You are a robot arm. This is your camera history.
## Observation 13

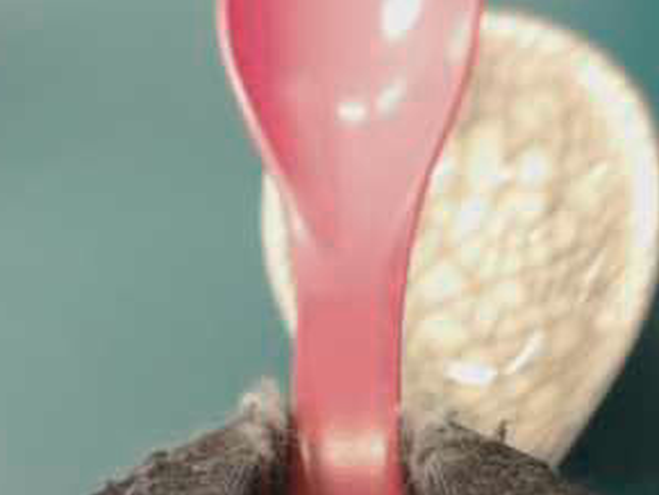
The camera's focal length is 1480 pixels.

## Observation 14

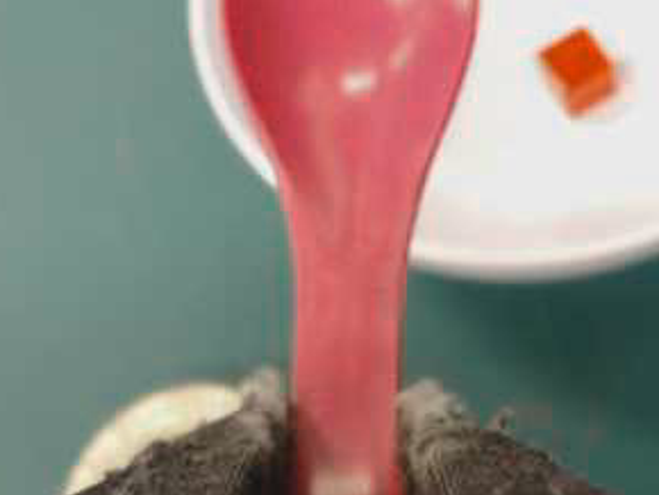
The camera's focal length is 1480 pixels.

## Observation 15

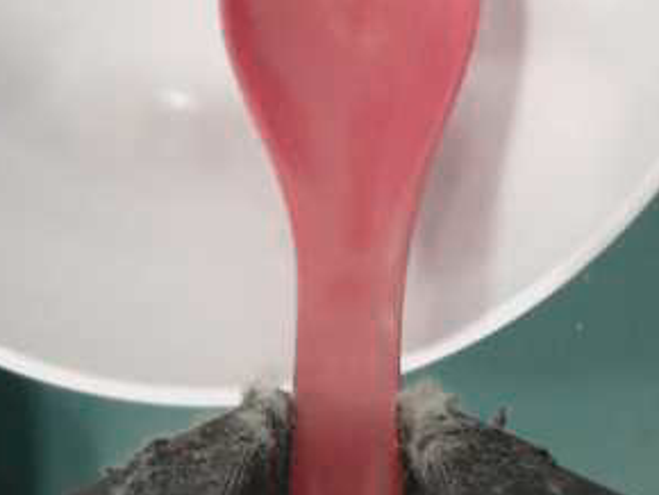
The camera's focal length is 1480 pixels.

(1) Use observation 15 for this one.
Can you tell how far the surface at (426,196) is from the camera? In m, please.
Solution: 0.228
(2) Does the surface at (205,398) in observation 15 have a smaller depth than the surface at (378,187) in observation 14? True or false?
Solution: False
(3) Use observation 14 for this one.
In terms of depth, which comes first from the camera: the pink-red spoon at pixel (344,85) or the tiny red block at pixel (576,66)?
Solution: pink-red spoon
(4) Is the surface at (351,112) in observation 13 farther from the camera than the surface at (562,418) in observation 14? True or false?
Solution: False
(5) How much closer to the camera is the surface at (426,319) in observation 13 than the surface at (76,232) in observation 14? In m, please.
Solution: 0.159
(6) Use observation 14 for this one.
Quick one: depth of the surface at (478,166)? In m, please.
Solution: 0.381
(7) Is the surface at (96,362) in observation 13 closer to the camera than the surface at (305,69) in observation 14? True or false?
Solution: False
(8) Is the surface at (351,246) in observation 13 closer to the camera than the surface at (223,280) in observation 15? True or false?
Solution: True
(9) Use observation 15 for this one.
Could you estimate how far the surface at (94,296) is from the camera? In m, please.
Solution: 0.220
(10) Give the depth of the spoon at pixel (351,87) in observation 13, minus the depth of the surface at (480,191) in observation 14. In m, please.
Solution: -0.204
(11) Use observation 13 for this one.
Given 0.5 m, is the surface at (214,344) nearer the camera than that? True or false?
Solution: True
